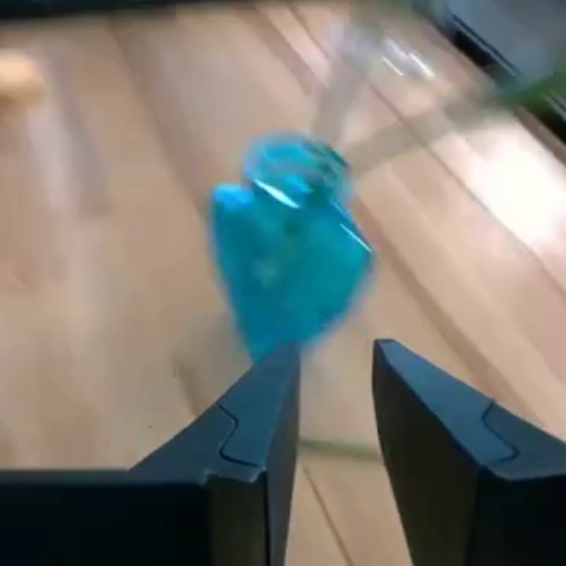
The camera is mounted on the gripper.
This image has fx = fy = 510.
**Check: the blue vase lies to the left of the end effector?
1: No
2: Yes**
2

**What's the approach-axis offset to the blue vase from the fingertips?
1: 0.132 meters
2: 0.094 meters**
1

